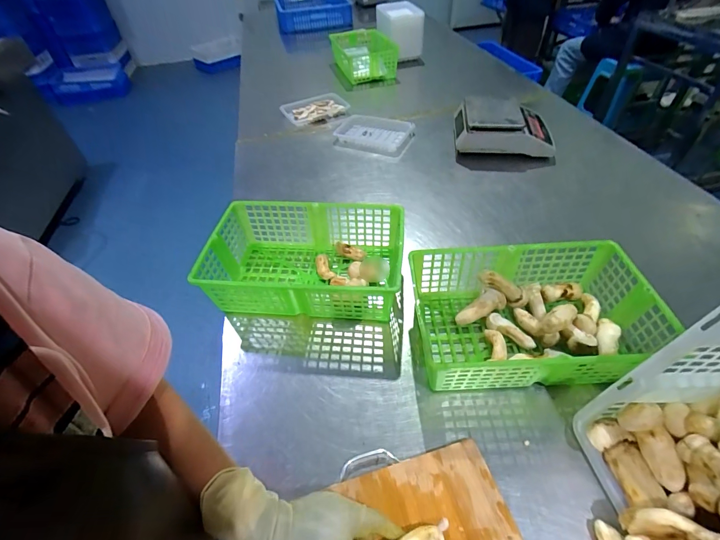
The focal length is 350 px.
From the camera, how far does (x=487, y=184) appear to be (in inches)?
34.46

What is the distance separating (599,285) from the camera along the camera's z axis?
1.969 ft

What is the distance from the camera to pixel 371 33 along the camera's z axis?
4.740 feet

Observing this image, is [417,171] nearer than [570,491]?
No

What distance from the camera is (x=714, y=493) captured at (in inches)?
14.16

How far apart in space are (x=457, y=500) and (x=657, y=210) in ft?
3.337

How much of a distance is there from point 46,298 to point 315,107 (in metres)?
1.082

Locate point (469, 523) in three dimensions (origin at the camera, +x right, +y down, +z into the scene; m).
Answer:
(0.123, 0.287, 0.399)

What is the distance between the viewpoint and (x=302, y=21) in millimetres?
1670

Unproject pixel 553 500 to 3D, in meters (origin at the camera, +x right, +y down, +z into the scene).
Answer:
(0.234, 0.279, 0.427)

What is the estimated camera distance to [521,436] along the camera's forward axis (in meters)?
0.477

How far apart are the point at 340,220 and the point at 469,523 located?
1.679 ft

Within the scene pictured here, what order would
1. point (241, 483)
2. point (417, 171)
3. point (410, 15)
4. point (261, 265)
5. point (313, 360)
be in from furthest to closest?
point (410, 15), point (417, 171), point (261, 265), point (313, 360), point (241, 483)

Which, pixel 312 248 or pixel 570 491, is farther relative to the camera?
pixel 312 248

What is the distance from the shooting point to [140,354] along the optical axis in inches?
11.32

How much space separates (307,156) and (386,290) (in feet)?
1.972

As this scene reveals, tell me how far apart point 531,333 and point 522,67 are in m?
1.855

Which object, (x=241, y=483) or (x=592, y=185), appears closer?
(x=241, y=483)

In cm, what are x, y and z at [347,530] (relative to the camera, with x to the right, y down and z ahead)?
(-1.2, 24.6, 33.3)

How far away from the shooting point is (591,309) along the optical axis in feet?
1.904

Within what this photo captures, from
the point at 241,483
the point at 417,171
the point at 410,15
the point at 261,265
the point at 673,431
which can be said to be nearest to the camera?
the point at 241,483

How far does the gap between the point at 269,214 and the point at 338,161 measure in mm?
351

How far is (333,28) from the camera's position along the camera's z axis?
6.408 feet
